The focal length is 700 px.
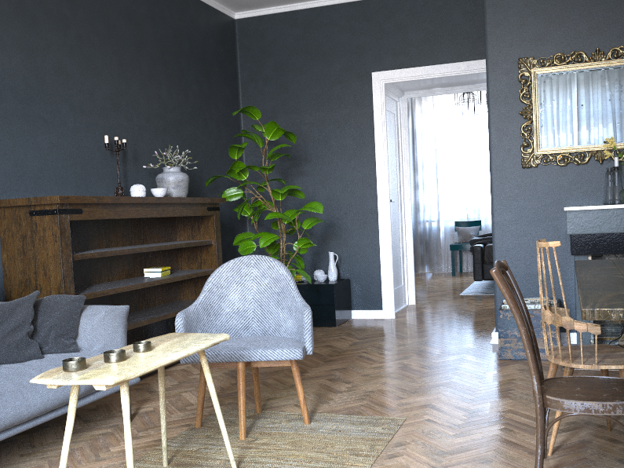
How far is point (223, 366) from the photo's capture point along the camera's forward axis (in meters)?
3.34

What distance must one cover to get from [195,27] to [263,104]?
40.4 inches

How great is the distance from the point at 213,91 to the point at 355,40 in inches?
54.8

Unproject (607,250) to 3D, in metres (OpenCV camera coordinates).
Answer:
(1.82, 0.10, 4.21)

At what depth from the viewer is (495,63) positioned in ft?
16.3

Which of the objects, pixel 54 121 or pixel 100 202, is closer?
pixel 100 202

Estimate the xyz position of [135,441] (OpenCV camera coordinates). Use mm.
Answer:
(-812, 956, 3204)

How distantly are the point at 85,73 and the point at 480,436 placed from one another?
345 centimetres

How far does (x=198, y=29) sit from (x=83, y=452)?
13.6ft

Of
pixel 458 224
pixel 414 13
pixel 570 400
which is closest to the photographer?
pixel 570 400

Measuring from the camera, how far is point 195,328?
337cm

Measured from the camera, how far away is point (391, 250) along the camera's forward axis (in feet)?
21.1

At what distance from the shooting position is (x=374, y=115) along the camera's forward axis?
642 cm

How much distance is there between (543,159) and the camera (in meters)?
4.88

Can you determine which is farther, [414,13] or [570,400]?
[414,13]

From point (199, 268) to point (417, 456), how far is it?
3142 millimetres

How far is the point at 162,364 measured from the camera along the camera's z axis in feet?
7.53

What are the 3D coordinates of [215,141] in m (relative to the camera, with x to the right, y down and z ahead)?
(-0.88, -0.84, 6.41)

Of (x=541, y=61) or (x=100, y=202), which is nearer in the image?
(x=100, y=202)

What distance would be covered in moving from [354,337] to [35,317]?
2857 millimetres

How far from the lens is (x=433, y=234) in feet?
35.8

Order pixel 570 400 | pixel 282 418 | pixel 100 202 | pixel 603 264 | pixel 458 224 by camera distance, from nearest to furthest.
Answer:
pixel 570 400, pixel 603 264, pixel 282 418, pixel 100 202, pixel 458 224

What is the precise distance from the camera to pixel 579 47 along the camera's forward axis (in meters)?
4.77
